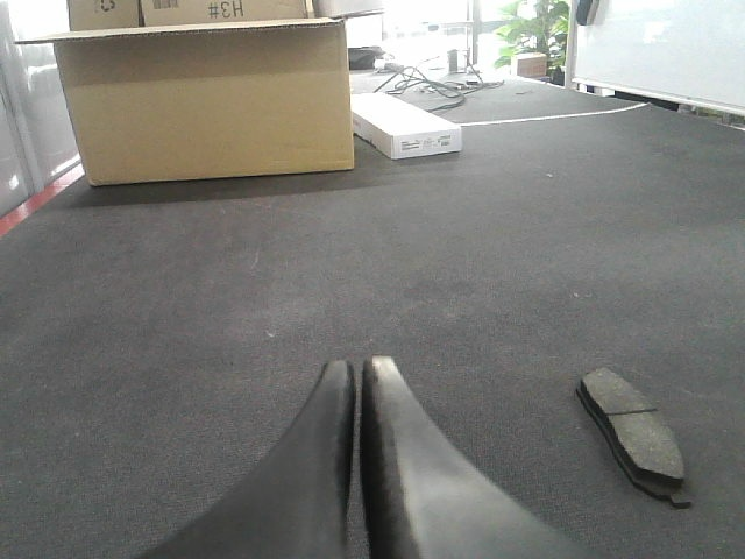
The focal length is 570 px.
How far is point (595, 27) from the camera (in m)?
1.72
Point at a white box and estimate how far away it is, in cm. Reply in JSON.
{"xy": [397, 127], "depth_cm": 112.1}
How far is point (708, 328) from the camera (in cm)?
46.8
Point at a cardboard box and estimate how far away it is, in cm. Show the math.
Position in the image: (218, 99)
Opposite edges: (68, 109), (348, 92)
Span in the image = √((348 − 68)² + (109 − 92)²) = 281 px
Physical span ≈ 45.8 cm
Distance = focal length × physical span / span in the image = 570 × 45.8 / 281 = 92.9 cm
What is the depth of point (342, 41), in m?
0.92
